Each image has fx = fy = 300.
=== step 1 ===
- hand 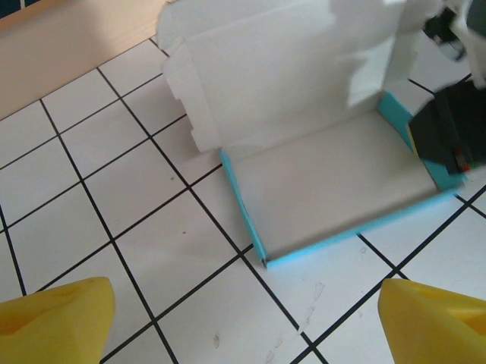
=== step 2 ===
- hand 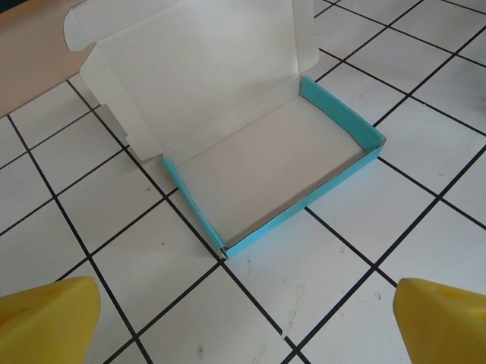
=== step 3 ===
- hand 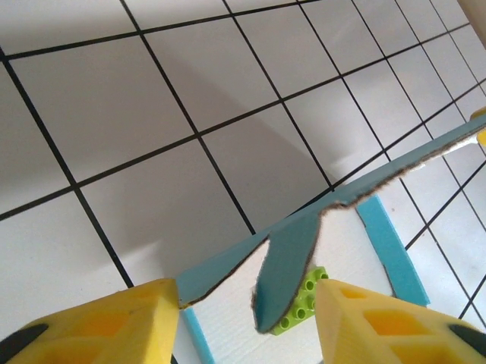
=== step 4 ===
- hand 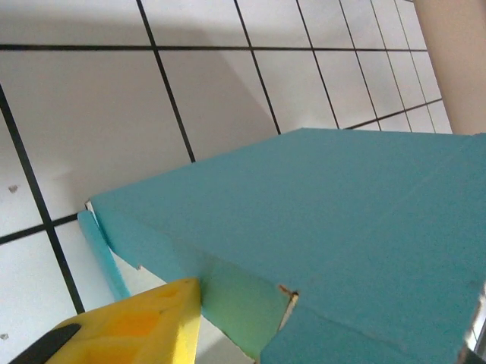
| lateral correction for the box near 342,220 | right |
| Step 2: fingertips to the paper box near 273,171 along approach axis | 0.238 m |
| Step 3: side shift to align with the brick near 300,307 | 0.044 m to the right |
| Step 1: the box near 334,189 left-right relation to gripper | right |
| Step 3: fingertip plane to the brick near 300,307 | 0.098 m |
